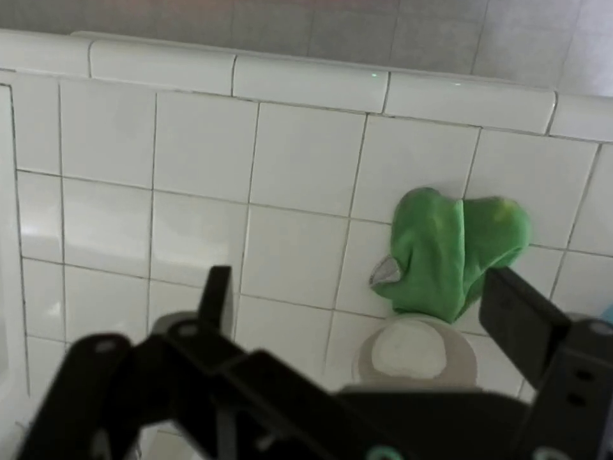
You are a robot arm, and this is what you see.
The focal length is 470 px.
Quick one: depth of the spot at pixel (559,159)? Reply in plain English. It's 48.0 centimeters away.
Quick one: depth of the spot at pixel (310,344)? Reply in plain English. It's 56.2 centimeters away.
Quick one: depth of the spot at pixel (142,356)? Reply in plain English. It's 10.9 centimeters away.
Quick one: depth of the spot at pixel (154,321)? Reply in plain English. It's 57.1 centimeters away.
Quick one: depth of the spot at pixel (6,185)? Reply in plain English. It's 53.5 centimeters away.
Quick one: depth of the spot at pixel (133,93)? Reply in plain English. It's 49.2 centimeters away.
What's the range from the camera to the spot at pixel (408,169)? Reply in plain English. 49.4 centimeters.
